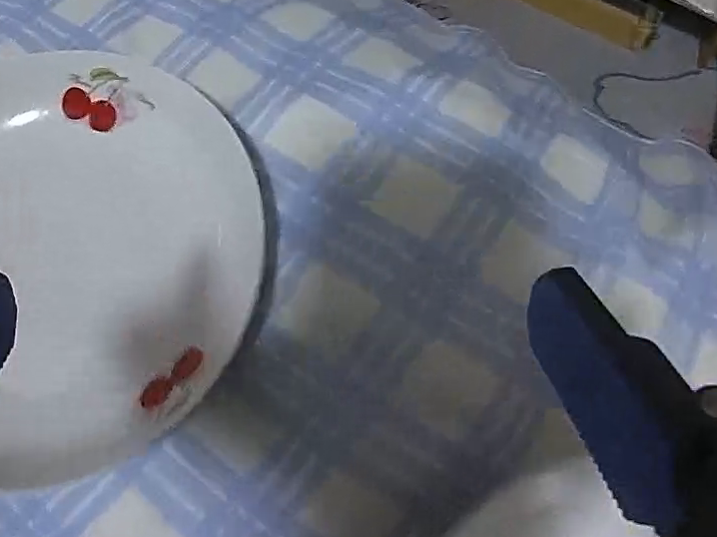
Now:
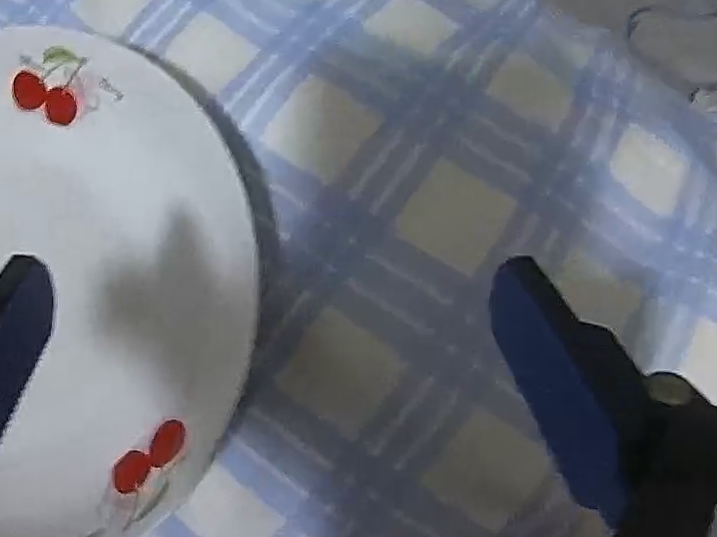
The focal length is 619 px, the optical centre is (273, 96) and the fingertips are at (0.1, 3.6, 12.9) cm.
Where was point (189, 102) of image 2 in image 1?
[209, 110]
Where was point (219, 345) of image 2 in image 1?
[230, 286]
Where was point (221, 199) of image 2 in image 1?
[234, 179]
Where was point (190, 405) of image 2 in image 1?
[205, 336]
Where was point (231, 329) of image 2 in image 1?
[239, 279]
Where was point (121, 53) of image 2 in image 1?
[154, 74]
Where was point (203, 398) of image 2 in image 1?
[215, 333]
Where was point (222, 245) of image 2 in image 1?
[233, 214]
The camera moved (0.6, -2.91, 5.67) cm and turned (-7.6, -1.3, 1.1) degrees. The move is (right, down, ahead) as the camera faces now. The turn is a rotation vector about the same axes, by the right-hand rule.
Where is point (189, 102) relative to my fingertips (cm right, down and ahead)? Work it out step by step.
Match in image 1: (209, 110)
Lens distortion: small
Corrected for the turn = (209, 110) rotated by (7.6, 1.3, -1.1) degrees = (222, 29)
Shift in y = 29 - 102 = -73 px
Pixels from centre = 29 - 96 = -67 px
Depth = (focal length · move down - pixels from centre · move ahead) / shift = (619 · (-2.91) - (-67) · 5.67) / (-73) = (-1801.29 - (-379.89)) / (-73) = -1421.4 / (-73) = 19.5 cm
Right of the camera = (x - centre x) · depth / focal length = (189 - 273) · 19.5 / 619 = -2.6 cm
Down from the camera = (y - centre y) · depth / focal length = (102 - 96) · 19.5 / 619 = 0.2 cm
Offset = (right, down, depth) - fingertips = (-2.6, 0.2, 19.5) - (0.1, 3.6, 12.9) = (-2.7, -3.4, 6.6) cm
Between the fingers? no
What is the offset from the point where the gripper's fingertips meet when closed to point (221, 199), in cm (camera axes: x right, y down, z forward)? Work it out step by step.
Match in image 1: (234, 179)
Lens distortion: small
Corrected for the turn = (234, 179) rotated by (7.6, 1.3, -1.1) degrees = (249, 97)
Shift in y = 97 - 199 = -102 px
Pixels from centre = 97 - 96 = 1 px
Depth = (focal length · move down - pixels from centre · move ahead) / shift = (619 · (-2.91) - 1 · 5.67) / (-102) = (-1801.29 - 5.67) / (-102) = -1806.96 / (-102) = 17.7 cm
Right of the camera = (x - centre x) · depth / focal length = (221 - 273) · 17.7 / 619 = -1.5 cm
Down from the camera = (y - centre y) · depth / focal length = (199 - 96) · 17.7 / 619 = 2.9 cm
Offset = (right, down, depth) - fingertips = (-1.5, 2.9, 17.7) - (0.1, 3.6, 12.9) = (-1.6, -0.7, 4.8) cm
Between the fingers? no
